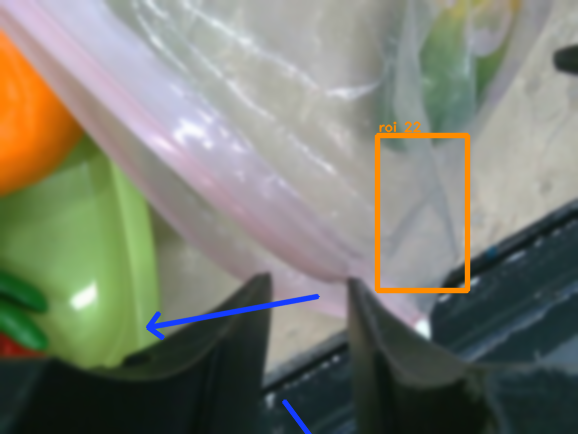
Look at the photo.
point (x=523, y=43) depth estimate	241 millimetres
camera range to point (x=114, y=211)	205 millimetres
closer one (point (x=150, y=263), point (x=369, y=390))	point (x=369, y=390)
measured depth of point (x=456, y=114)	230 millimetres
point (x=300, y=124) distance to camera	221 millimetres
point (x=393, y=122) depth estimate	226 millimetres
